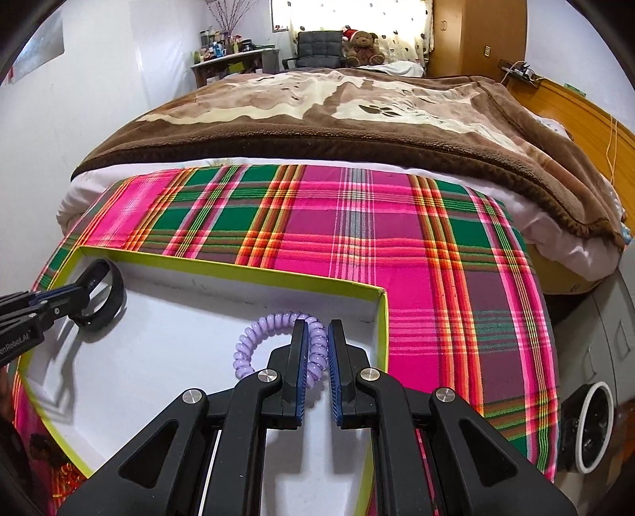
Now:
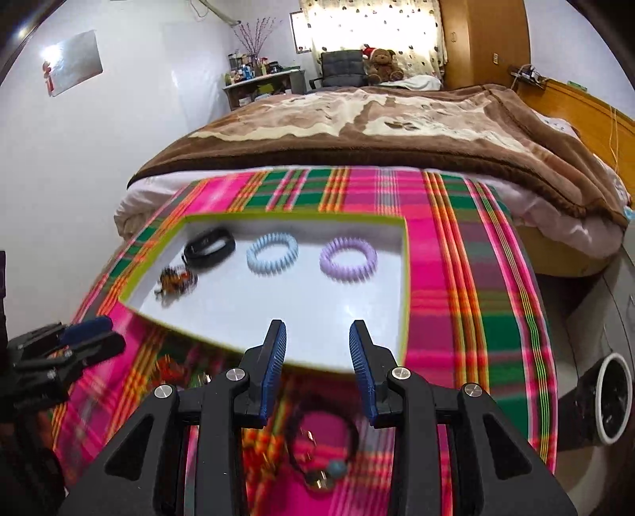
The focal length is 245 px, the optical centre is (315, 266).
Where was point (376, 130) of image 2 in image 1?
[349, 114]
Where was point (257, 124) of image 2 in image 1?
[213, 104]
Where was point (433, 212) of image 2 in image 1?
[429, 253]
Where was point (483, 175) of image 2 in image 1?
[483, 181]
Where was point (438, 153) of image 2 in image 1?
[426, 147]
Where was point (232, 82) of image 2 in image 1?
[201, 60]
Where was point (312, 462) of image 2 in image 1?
out of view
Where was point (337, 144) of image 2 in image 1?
[296, 129]
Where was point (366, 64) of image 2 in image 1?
[345, 46]
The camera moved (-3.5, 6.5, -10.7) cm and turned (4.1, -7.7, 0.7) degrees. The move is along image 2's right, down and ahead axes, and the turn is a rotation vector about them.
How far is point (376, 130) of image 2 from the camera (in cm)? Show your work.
Match in image 1: (349, 114)
Lens distortion: too large to triangulate
Estimated depth ≈ 68.6 cm
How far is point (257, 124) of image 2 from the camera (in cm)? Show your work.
Match in image 1: (213, 104)
Lens distortion: too large to triangulate
Estimated depth ≈ 83.8 cm
